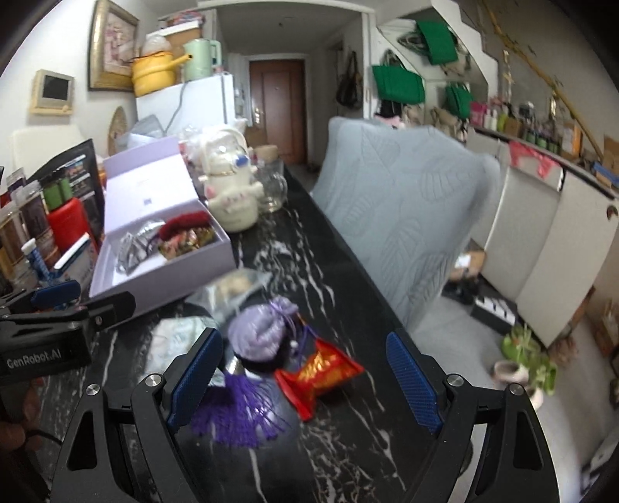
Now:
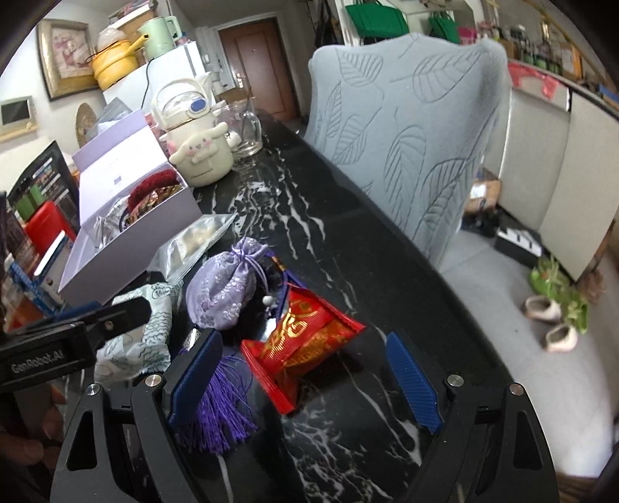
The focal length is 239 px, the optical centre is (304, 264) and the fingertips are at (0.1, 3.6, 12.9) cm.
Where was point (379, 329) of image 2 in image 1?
[368, 373]
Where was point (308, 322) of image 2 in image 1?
[330, 361]
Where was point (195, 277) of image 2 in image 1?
[241, 319]
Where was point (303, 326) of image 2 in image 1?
[327, 363]
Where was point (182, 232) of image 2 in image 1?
[223, 278]
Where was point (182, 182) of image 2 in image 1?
[218, 230]
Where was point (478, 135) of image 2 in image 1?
[461, 237]
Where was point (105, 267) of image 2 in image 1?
[141, 289]
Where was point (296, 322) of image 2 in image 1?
[323, 360]
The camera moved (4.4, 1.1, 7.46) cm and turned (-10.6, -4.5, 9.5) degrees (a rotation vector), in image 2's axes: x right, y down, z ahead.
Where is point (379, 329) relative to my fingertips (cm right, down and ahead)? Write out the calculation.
In image 1: (368, 373)
Lens distortion: too large to triangulate
Depth ≈ 14.5 cm
Right of the camera ≈ 4.8 cm
Down from the camera ≈ 4.2 cm
Offset = (right, down, depth) - fingertips = (4.8, 4.2, 14.5) - (0.1, 3.6, 12.9) = (4.7, 0.6, 1.6) cm
Would the fingertips close on that exact spot? maybe
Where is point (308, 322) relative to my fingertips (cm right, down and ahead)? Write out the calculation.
In image 1: (330, 361)
Lens distortion: small
Without the rotation = (330, 361) rotated by (10.6, 4.5, -9.5) degrees = (359, 307)
Shift in x = 359 - 308 = 51 px
Pixels from centre = 359 - 304 = 55 px
Depth = (focal length · move right - pixels from centre · move ahead) / shift = (239 · 4.4 - 55 · 7.46) / 51 = (1051.6 - 410.3) / 51 = 641.3 / 51 = 12.6 cm
Right of the camera = (x - centre x) · depth / focal length = (308 - 304) · 12.6 / 239 = 0.2 cm
Down from the camera = (y - centre y) · depth / focal length = (322 - 264) · 12.6 / 239 = 3.1 cm
Offset = (right, down, depth) - fingertips = (0.2, 3.1, 12.6) - (0.1, 3.6, 12.9) = (0.1, -0.5, -0.3) cm
Would the fingertips close on that exact spot? yes
